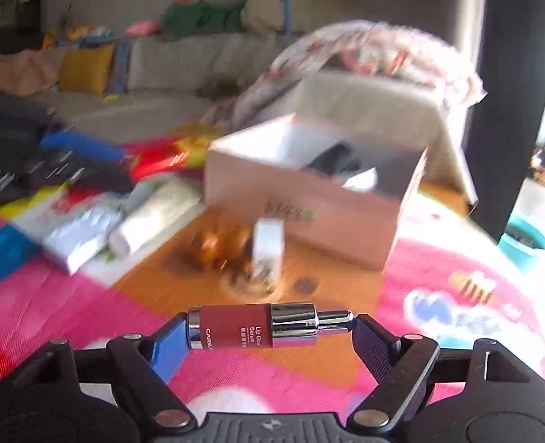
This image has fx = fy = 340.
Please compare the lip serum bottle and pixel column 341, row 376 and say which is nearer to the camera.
lip serum bottle
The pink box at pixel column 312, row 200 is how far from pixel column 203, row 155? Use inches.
10
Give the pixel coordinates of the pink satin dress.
Not found
